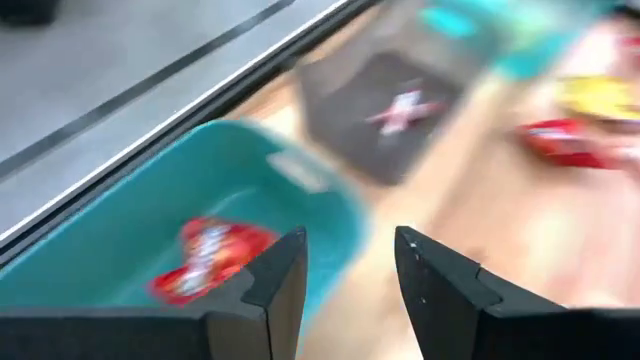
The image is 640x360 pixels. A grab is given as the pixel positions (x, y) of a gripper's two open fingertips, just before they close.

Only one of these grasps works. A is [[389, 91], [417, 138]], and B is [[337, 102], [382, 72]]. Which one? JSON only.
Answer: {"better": "A", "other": "misses"}

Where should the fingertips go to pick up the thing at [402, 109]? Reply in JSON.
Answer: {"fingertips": [[378, 133], [416, 96]]}

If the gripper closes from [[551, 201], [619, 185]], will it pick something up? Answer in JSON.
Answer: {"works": false, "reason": "misses"}

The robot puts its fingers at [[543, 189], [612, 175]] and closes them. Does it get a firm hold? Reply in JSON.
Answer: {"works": false, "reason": "slips"}

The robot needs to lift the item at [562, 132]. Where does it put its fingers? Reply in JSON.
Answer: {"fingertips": [[537, 118], [577, 181]]}

